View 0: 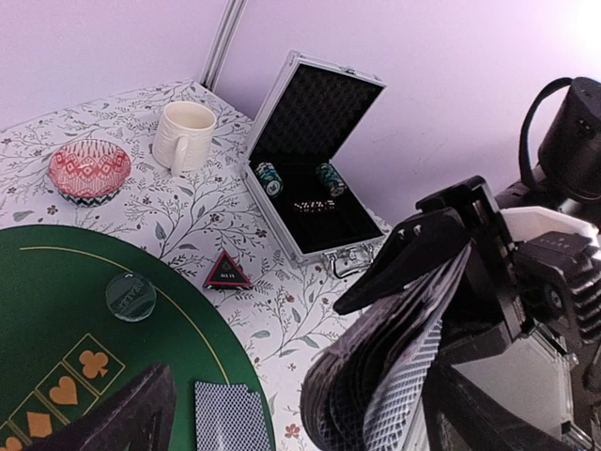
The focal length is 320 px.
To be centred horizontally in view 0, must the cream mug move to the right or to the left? right
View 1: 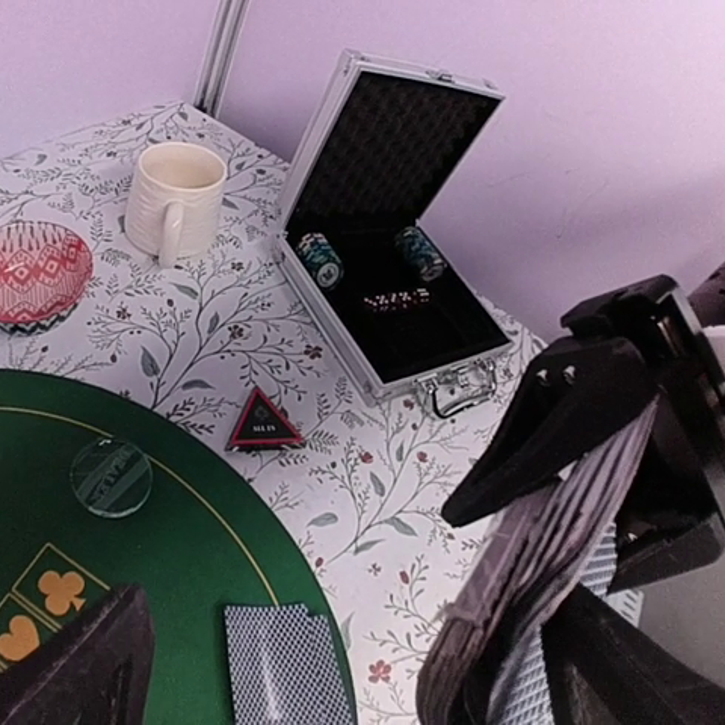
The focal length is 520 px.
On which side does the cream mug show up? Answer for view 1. left
